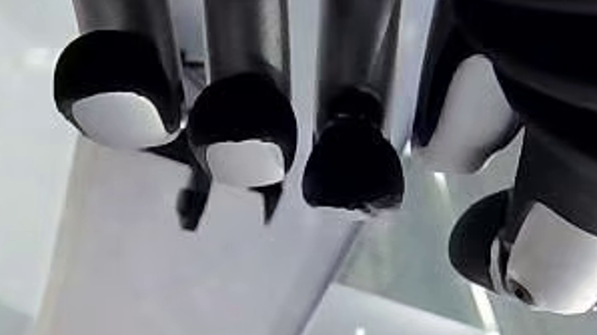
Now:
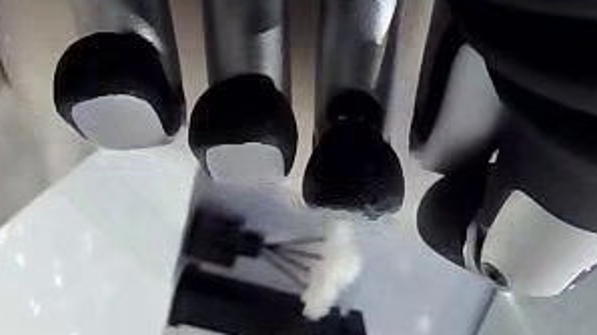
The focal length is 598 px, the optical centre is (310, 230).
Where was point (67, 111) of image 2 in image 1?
on the gripper
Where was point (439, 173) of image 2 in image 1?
on the gripper
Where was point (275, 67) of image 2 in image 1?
on the gripper
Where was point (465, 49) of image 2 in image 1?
on the gripper
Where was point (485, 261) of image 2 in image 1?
on the gripper
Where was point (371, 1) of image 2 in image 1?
on the gripper
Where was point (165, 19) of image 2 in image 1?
on the gripper
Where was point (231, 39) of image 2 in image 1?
on the gripper
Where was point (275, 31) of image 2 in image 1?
on the gripper
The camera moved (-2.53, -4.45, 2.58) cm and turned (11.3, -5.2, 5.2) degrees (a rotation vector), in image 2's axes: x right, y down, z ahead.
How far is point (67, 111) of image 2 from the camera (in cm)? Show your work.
Match in image 1: it moves with the camera, so can't triangulate
Estimated depth ≈ 9.7 cm
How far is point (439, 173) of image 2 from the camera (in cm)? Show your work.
Match in image 1: it moves with the camera, so can't triangulate
Estimated depth ≈ 11.3 cm
